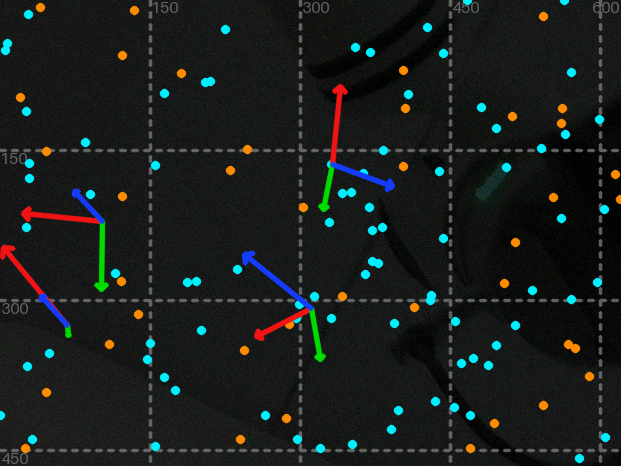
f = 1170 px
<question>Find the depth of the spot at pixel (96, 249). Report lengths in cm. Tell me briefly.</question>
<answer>About 77.3 cm.</answer>
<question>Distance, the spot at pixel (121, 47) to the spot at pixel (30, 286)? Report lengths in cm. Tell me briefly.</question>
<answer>Best guess: 16.8 cm.</answer>
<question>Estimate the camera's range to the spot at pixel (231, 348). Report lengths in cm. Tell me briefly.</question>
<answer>Roughly 79.1 cm.</answer>
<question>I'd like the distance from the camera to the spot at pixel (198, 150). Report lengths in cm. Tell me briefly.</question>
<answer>76.6 cm or so.</answer>
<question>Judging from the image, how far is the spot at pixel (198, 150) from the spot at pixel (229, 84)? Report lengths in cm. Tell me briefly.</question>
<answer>approx 4.7 cm</answer>
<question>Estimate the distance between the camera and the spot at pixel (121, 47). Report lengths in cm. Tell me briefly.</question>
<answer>It's roughly 74.9 cm from the lens.</answer>
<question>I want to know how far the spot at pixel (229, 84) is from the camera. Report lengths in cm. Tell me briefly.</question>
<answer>Its depth is about 75.9 cm.</answer>
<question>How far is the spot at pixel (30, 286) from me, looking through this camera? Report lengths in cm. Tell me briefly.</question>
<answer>Close to 77.3 cm.</answer>
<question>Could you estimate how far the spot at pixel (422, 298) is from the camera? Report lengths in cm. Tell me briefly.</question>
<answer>Somewhere near 79.2 cm.</answer>
